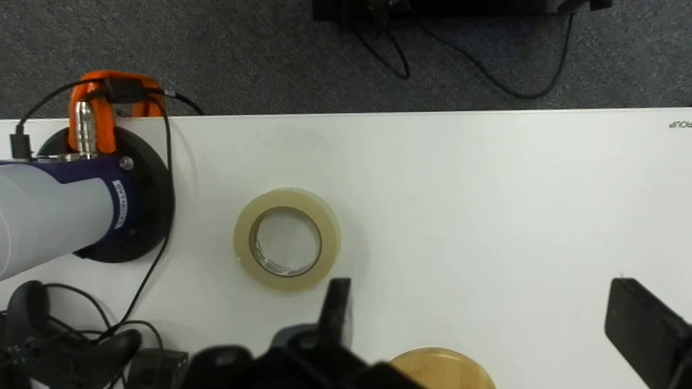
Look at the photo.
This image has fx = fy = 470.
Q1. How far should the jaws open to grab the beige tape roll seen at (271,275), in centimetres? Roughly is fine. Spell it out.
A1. Twelve centimetres.

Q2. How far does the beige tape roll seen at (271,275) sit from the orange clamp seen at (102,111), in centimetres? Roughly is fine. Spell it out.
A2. Twenty-five centimetres.

